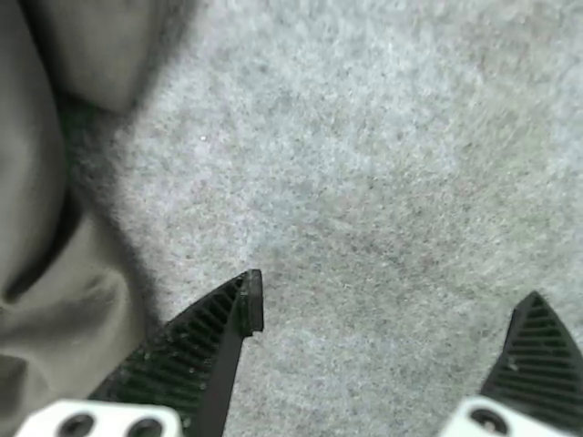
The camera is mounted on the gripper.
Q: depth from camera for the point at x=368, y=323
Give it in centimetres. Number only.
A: 14.2
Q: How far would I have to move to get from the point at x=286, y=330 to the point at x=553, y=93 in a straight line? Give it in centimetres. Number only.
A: 11.4
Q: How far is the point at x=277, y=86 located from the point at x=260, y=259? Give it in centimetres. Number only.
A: 5.4
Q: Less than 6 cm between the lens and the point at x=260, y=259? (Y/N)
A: N
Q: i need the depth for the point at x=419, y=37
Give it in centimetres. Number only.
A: 12.2
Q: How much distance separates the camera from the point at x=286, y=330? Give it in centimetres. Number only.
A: 14.1
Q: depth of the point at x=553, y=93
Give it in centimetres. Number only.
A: 12.9
